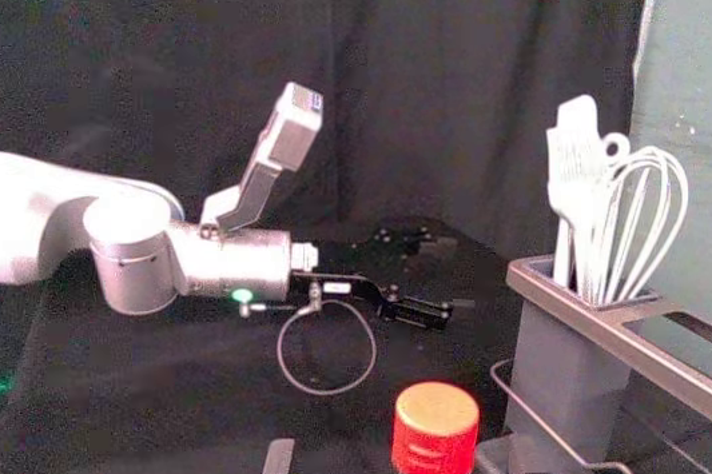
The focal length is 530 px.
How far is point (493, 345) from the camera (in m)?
0.544
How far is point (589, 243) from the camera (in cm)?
29.4
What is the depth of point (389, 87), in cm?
81.8
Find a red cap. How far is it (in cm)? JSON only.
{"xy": [437, 415], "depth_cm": 17.7}
